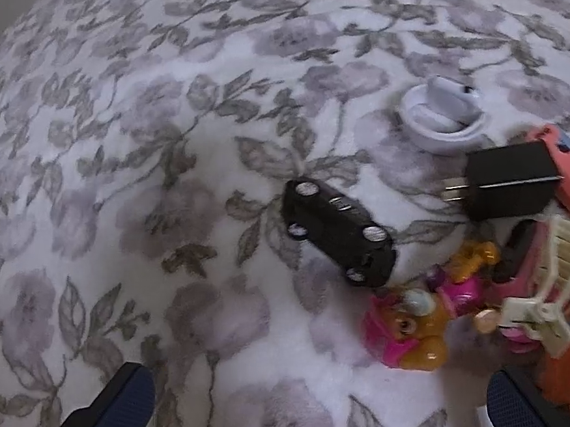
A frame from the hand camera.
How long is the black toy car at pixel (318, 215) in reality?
My estimate is 70 millimeters.
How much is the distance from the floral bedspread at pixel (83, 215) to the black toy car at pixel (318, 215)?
Roughly 176 millimeters in a straight line.
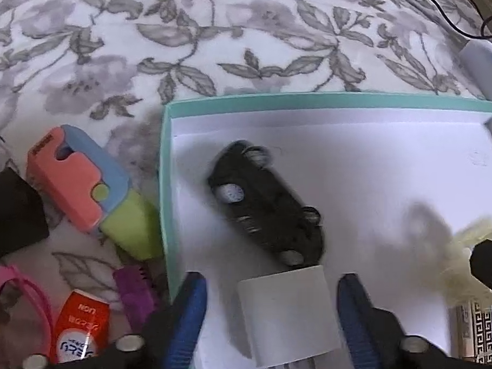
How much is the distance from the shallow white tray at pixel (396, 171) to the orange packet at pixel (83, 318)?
Roughly 207 millimeters in a straight line.
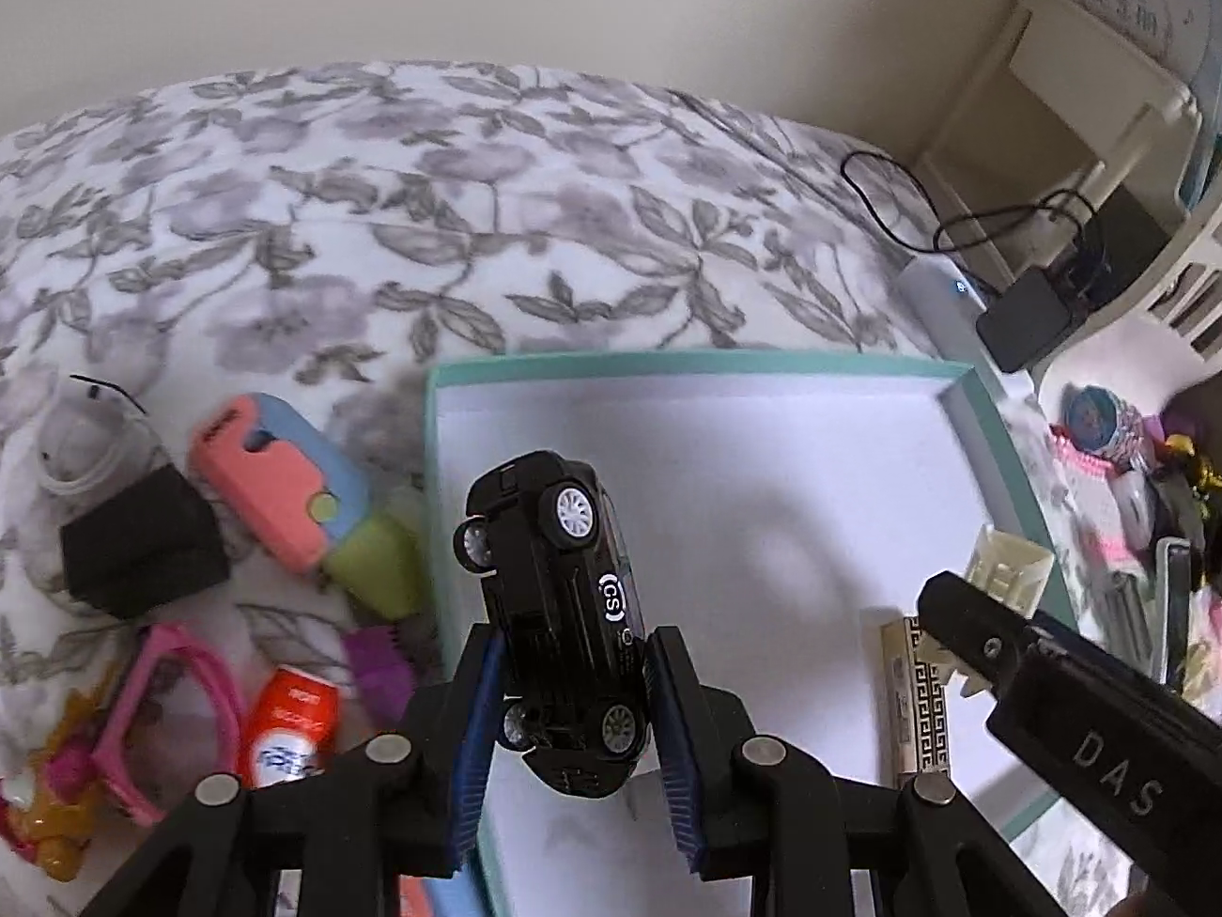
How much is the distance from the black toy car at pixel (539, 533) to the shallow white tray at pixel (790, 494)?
Roughly 155 millimeters in a straight line.
